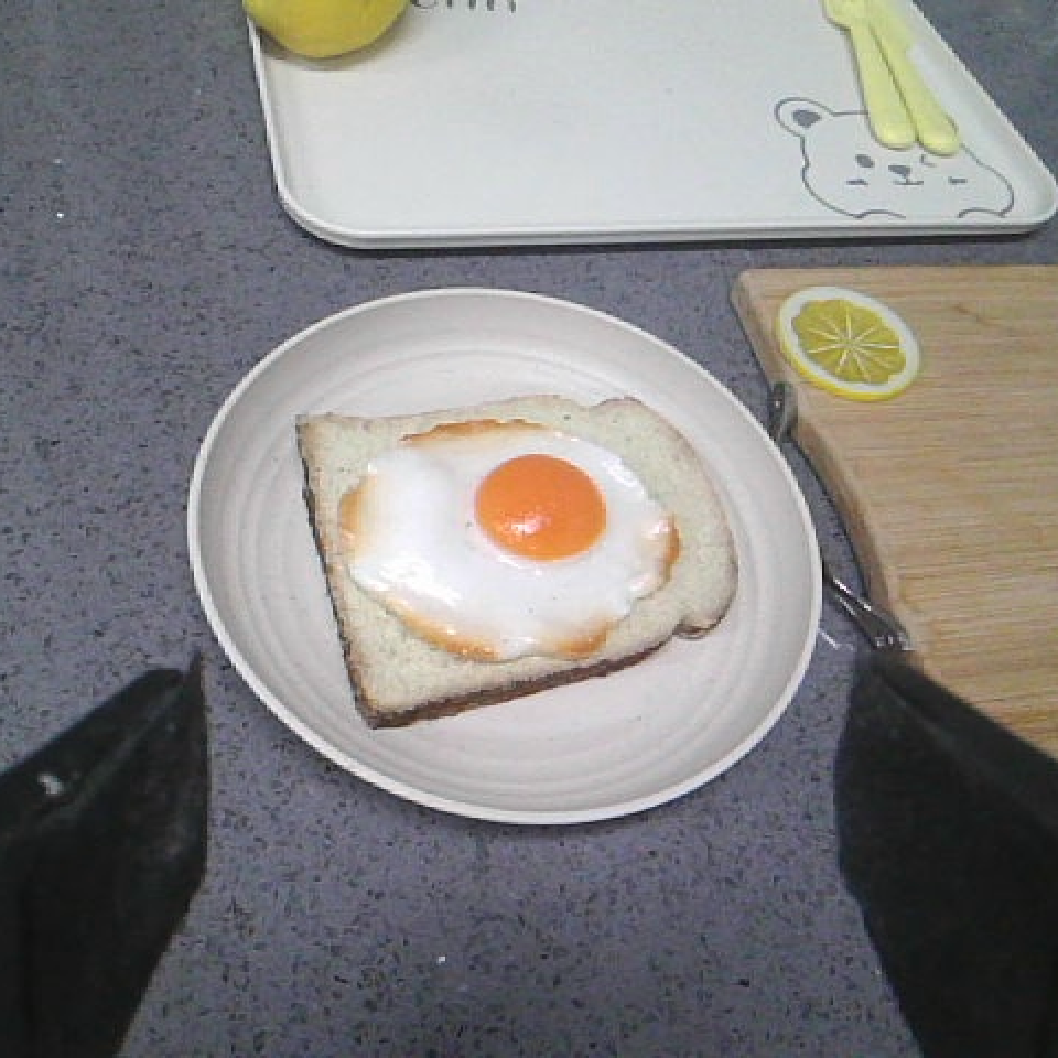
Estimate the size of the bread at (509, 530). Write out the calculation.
Real size: about 13.3 cm
Edge pixels: (326, 577), (709, 481)
Size in the image = sqrt((709 - 326)^2 + (577 - 481)^2) = 395 px
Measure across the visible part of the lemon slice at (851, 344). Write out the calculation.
Real size: about 5.9 cm
Edge pixels: (780, 309), (914, 376)
Size in the image = sqrt((914 - 780)^2 + (376 - 309)^2) = 150 px
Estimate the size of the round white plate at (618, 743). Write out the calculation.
Real size: about 19.5 cm
Edge pixels: (192, 478), (814, 633)
Size in the image = sqrt((814 - 192)^2 + (633 - 478)^2) = 641 px
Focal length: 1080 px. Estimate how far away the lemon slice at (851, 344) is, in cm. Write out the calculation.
Depth = focal length * real size / size in the image = 1080 * 5.9 / 150 = 42.5 cm
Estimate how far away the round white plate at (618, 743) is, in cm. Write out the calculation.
Depth = focal length * real size / size in the image = 1080 * 19.5 / 641 = 32.9 cm
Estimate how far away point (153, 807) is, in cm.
9.1
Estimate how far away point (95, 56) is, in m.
0.477
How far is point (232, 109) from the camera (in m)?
0.471
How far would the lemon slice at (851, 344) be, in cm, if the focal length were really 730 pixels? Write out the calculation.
Depth = focal length * real size / size in the image = 730 * 5.9 / 150 = 28.7 cm
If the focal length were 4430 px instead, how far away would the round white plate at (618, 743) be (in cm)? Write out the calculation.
Depth = focal length * real size / size in the image = 4430 * 19.5 / 641 = 134.8 cm
